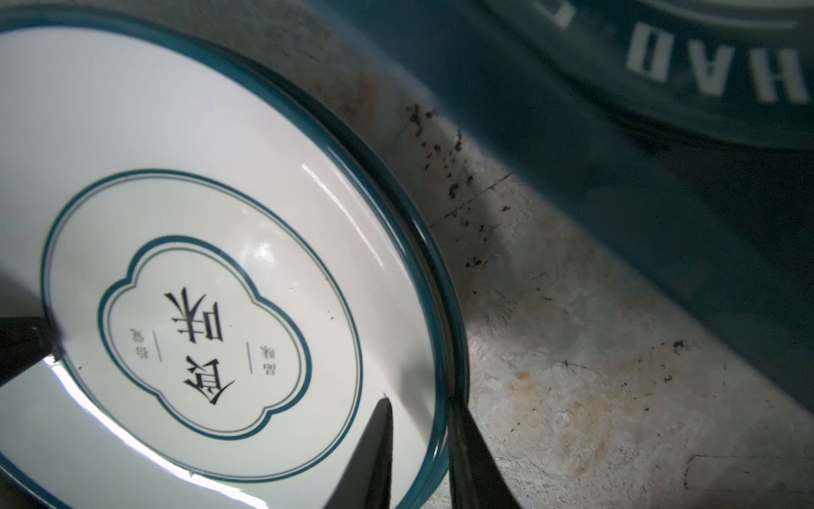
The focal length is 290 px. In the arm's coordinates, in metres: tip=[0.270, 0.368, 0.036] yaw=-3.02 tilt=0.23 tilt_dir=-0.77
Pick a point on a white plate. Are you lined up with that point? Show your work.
White plate: pixel (210, 248)
Going straight down, the gripper lands at: (418, 395)
Offset right in the picture ≈ -0.078 m
Offset up in the picture ≈ 0.047 m
Picture right, in the arm's axes = (cos(yaw), sin(yaw)) = (cos(-3.02), sin(-3.02)) = (-0.993, -0.121)
Picture up, in the arm's axes = (-sin(yaw), cos(yaw)) = (0.121, -0.993)
Move = offset right · picture right + offset up · picture up = -0.078 · (-0.993, -0.121) + 0.047 · (0.121, -0.993) = (0.083, -0.037) m
Goal = tip + move = (0.270, 0.368) + (0.083, -0.037) = (0.353, 0.331) m
Length of the move = √(0.083² + (-0.037)²) = 0.091 m
Lined up (within 0.02 m)? 0.091 ≥ 0.02, so no
